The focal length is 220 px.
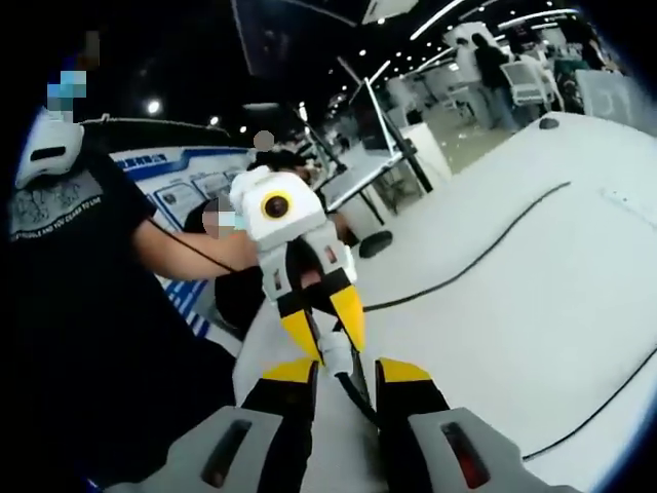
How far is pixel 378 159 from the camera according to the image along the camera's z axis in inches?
25.35

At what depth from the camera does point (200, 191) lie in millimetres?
2056

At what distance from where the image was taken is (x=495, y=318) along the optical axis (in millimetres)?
227

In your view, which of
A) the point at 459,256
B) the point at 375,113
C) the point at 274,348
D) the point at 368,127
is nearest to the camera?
the point at 274,348

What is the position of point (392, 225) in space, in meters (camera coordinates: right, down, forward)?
(0.154, -0.085, 0.601)

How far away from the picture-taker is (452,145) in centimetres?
277.7

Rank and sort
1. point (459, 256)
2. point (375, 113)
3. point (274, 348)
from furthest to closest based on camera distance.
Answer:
point (375, 113) → point (459, 256) → point (274, 348)

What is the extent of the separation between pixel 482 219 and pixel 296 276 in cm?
39.4

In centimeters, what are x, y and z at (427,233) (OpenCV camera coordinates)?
(20.5, -4.9, 46.8)

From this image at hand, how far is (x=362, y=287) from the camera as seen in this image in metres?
0.480

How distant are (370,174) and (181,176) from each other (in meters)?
2.319

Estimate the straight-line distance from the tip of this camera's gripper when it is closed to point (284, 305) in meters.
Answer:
0.066

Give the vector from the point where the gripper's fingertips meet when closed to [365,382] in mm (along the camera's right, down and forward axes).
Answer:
(38, 132, 162)

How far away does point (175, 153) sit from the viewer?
1.837m

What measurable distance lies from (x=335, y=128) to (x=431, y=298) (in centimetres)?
474.0

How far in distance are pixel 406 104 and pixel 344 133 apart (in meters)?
1.694

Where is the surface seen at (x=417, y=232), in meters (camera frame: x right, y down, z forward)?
(0.190, -0.054, 0.497)

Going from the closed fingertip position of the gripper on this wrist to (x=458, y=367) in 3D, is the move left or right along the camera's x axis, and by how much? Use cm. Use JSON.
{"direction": "right", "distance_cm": 14.7}

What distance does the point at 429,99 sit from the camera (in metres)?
3.719

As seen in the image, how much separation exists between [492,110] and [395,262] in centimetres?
356.8

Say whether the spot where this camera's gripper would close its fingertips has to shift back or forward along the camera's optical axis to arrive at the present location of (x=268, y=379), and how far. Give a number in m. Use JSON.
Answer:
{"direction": "back", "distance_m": 0.046}

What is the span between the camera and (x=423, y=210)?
0.555 meters

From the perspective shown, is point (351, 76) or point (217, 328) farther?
point (217, 328)

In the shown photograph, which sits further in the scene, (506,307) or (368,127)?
(368,127)

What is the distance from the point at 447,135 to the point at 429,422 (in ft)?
14.315

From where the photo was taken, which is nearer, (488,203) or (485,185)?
(488,203)

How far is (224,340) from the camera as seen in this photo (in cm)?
85.1
